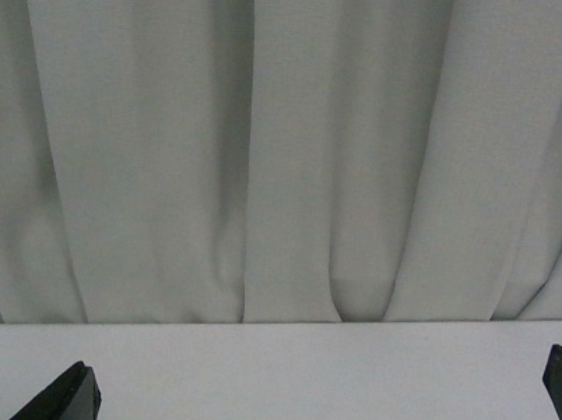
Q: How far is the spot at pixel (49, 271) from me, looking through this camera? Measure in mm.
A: 456
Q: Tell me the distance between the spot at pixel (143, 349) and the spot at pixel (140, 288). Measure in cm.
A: 5.5
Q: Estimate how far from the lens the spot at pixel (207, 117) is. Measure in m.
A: 0.380
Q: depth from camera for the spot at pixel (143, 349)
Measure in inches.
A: 18.5
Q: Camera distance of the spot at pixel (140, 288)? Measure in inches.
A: 18.2
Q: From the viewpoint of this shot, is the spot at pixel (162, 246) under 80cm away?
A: yes
